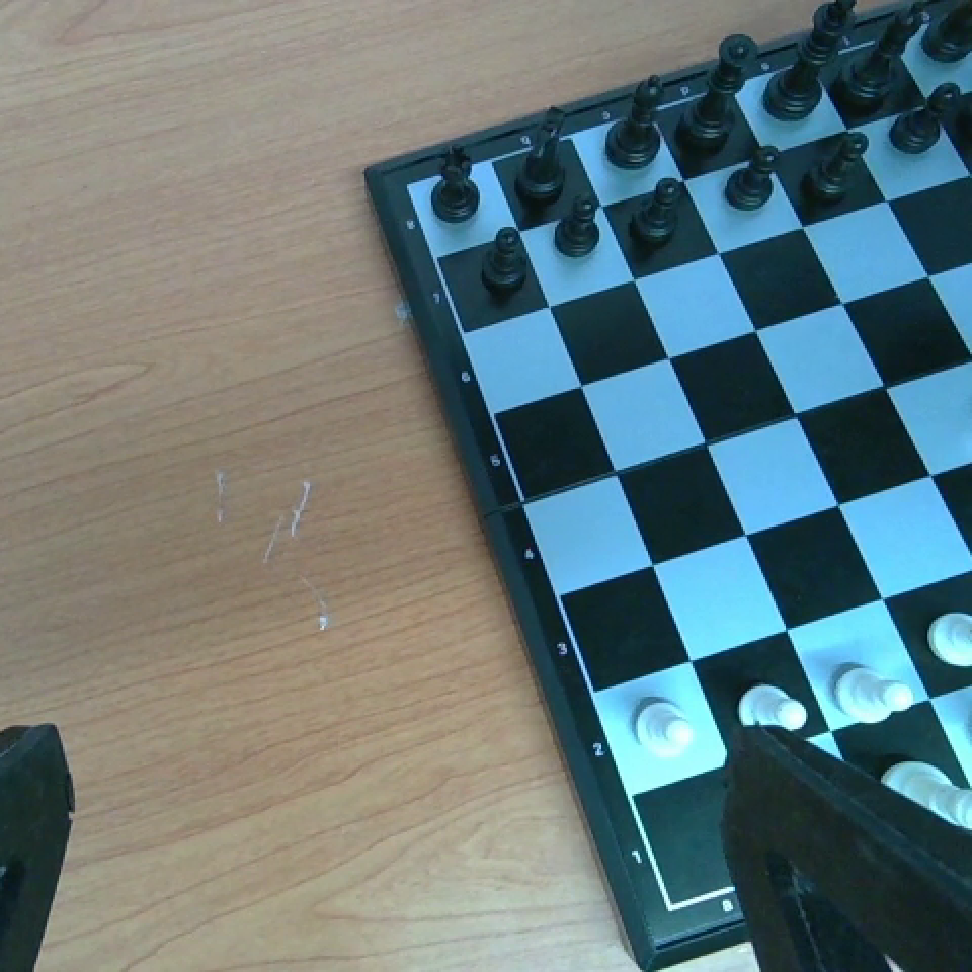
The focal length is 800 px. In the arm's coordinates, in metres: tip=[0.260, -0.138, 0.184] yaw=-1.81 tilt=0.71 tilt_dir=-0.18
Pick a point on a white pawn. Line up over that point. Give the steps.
White pawn: at (960, 638)
Where the gripper would land: (425, 736)
Offset right in the image ≈ 0.160 m
Offset up in the image ≈ 0.029 m
Image right, in the arm's axes = (cos(yaw), sin(yaw)) = (cos(-1.81), sin(-1.81)) = (-0.237, -0.972)
Image up, in the arm's axes = (-sin(yaw), cos(yaw)) = (0.972, -0.237)
Move = offset right * image right + offset up * image up = 0.160 * (-0.237, -0.972) + 0.029 * (0.972, -0.237) = (-0.010, -0.162) m
Target = tip + move = (0.260, -0.138) + (-0.010, -0.162) = (0.250, -0.300) m
Length of the move = sqrt((-0.010)^2 + (-0.162)^2) = 0.162 m
Already lined up (within 0.02 m)? 0.162 >= 0.02, so no
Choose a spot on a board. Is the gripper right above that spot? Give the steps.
Board: at (742, 460)
Where the gripper would land: (425, 736)
Offset right in the image ≈ 0.105 m
Offset up in the image ≈ 0.087 m
Image right, in the arm's axes = (cos(yaw), sin(yaw)) = (cos(-1.81), sin(-1.81)) = (-0.237, -0.972)
Image up, in the arm's axes = (-sin(yaw), cos(yaw)) = (0.972, -0.237)
Move = offset right * image right + offset up * image up = 0.105 * (-0.237, -0.972) + 0.087 * (0.972, -0.237) = (0.060, -0.123) m
Target = tip + move = (0.260, -0.138) + (0.060, -0.123) = (0.320, -0.261) m
Length of the move = sqrt(0.060^2 + (-0.123)^2) = 0.137 m
Lined up (within 0.02 m)? 0.137 >= 0.02, so no
